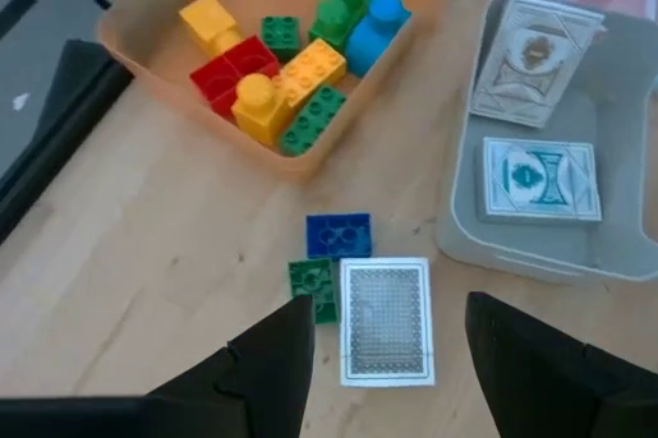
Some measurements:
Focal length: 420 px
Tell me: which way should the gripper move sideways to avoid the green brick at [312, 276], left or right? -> Right.
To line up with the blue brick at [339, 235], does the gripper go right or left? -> Left.
